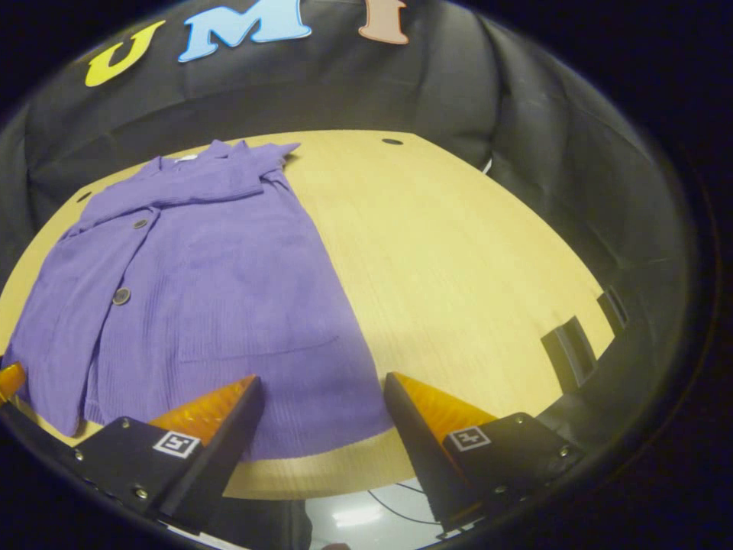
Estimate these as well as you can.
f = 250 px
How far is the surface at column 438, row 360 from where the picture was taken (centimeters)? 16.5 cm
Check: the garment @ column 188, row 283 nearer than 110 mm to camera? no
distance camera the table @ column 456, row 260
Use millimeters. 244 mm
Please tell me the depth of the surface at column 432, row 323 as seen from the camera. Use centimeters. 18.7 cm
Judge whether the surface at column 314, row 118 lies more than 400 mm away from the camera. yes
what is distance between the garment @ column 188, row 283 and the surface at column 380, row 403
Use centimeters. 18.5 cm
